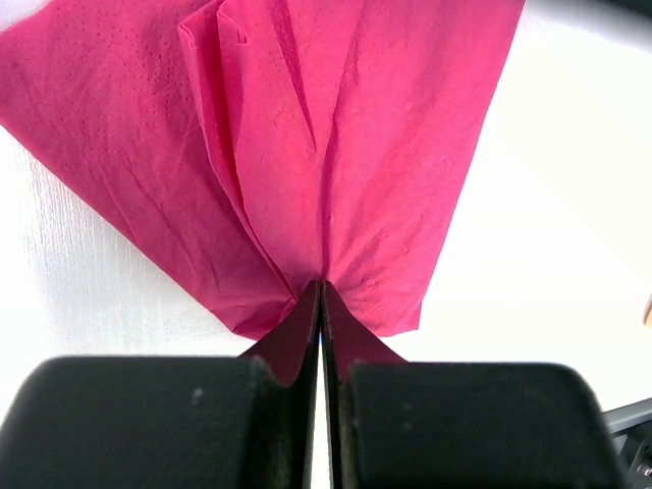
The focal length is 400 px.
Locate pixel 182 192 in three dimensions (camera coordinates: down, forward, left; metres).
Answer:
(-0.017, 0.122, 0.044)

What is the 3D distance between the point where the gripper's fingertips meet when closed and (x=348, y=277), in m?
0.014

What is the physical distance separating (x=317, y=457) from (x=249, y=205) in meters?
0.129

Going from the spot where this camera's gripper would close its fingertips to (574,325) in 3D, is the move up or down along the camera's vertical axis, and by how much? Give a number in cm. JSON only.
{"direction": "down", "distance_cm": 2.8}

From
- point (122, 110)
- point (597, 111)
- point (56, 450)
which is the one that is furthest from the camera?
point (597, 111)

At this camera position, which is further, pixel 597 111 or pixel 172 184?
pixel 597 111

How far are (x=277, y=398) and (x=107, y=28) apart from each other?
0.108m

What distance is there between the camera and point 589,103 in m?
0.174

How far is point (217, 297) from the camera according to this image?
13.8 cm

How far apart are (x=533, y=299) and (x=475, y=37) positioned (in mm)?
134

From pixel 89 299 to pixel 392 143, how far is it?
113 millimetres

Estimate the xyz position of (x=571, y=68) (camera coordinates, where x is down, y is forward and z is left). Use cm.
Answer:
(-7.4, 16.4, -10.1)

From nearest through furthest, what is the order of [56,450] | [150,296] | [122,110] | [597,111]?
[56,450]
[122,110]
[150,296]
[597,111]

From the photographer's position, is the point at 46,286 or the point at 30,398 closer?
the point at 30,398

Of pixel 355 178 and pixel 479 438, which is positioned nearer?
pixel 479 438

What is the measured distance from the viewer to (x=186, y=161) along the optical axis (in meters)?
0.120

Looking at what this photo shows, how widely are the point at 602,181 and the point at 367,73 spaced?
141mm

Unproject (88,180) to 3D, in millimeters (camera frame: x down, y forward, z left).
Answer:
(-19, 112, 68)

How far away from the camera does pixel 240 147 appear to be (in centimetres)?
12.2

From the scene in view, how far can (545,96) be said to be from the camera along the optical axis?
164mm

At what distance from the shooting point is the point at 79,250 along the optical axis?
0.388 ft

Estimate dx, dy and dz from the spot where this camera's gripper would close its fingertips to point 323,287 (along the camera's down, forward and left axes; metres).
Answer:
(-0.003, -0.004, -0.002)

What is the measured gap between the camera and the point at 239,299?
140 millimetres

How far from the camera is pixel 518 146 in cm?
16.8

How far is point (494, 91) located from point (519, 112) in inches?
0.73

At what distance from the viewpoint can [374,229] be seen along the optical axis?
0.151 meters

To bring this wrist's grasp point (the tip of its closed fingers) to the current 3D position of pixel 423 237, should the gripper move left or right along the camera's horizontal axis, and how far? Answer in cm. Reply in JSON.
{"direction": "right", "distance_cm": 4.2}
